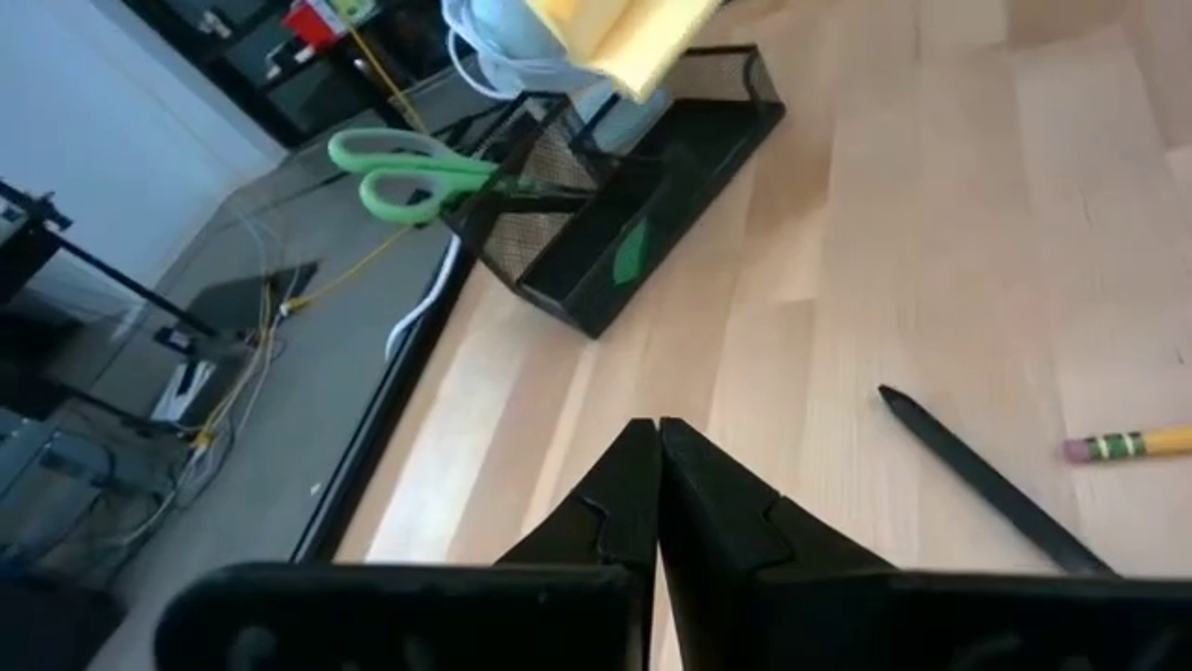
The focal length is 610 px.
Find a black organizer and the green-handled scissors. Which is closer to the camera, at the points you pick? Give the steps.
Black organizer: pixel (578, 248), depth ≈ 41.2 cm
Green-handled scissors: pixel (419, 166), depth ≈ 35.8 cm
Depths: 35.8 < 41.2
Answer: green-handled scissors
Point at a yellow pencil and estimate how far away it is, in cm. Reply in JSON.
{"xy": [1090, 446], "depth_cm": 20.3}
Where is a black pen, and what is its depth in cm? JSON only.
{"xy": [1053, 539], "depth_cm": 19.2}
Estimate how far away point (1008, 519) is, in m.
0.206
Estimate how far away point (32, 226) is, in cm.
234.3
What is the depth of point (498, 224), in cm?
38.1
